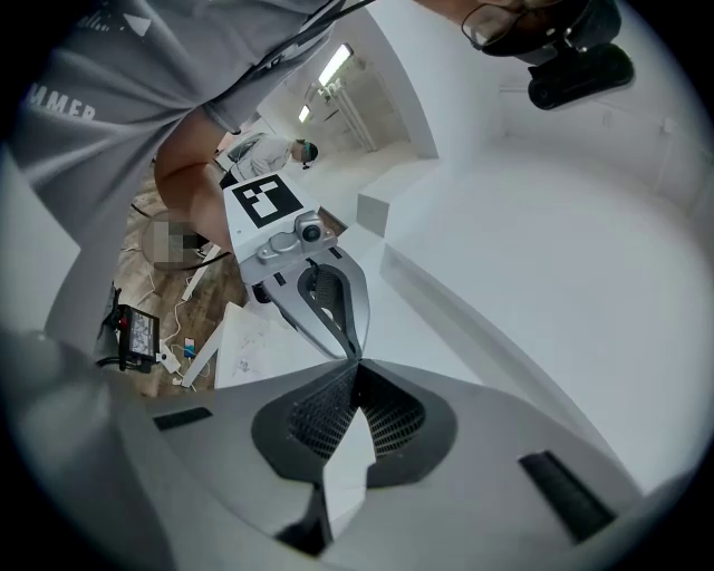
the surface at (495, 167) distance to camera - 80.6 centimeters.
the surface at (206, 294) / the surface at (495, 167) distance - 252.5 centimeters.
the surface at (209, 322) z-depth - 110.1 centimeters.
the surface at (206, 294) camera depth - 125.6 centimeters.
